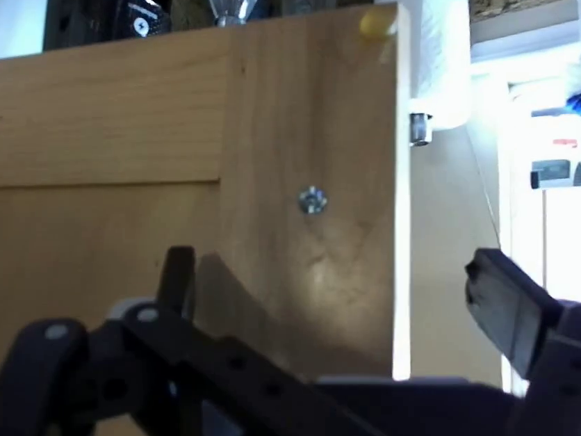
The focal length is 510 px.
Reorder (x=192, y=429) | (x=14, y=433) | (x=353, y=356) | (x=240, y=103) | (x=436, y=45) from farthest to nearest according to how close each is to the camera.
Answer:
1. (x=436, y=45)
2. (x=240, y=103)
3. (x=353, y=356)
4. (x=192, y=429)
5. (x=14, y=433)

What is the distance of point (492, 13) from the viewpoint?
1044mm

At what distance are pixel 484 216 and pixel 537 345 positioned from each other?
938mm

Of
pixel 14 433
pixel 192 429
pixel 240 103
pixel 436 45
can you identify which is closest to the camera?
pixel 14 433

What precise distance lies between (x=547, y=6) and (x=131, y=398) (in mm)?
1163

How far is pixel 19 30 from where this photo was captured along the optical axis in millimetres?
805

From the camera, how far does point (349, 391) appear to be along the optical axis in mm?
94

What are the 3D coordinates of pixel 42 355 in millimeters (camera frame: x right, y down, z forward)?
(-48, 27, 94)

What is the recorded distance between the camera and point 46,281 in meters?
0.187

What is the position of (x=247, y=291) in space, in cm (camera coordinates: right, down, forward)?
(-1.4, 2.4, 16.8)

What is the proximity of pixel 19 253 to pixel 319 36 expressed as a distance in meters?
0.141

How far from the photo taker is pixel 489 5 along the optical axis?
3.354 feet

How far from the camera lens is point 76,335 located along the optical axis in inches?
3.98

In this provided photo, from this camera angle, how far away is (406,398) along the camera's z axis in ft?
0.307

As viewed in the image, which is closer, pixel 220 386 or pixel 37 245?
pixel 220 386

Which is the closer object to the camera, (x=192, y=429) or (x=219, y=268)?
(x=192, y=429)

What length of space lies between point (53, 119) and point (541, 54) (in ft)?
3.439

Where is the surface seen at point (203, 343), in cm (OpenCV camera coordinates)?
(-1.7, 2.4, 9.6)

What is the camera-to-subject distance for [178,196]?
0.589 feet

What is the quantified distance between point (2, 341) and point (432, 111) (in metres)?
0.815

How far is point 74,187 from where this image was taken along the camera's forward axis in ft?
0.626

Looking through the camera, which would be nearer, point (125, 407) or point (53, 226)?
point (125, 407)

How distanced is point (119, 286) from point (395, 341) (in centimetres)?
9.7
